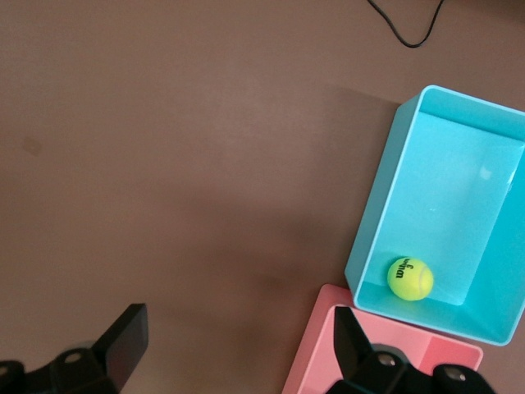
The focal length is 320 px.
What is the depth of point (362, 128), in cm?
51.3
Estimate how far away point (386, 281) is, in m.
0.55
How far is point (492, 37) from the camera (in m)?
0.49
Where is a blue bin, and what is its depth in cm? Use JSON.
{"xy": [373, 213], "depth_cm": 47.9}
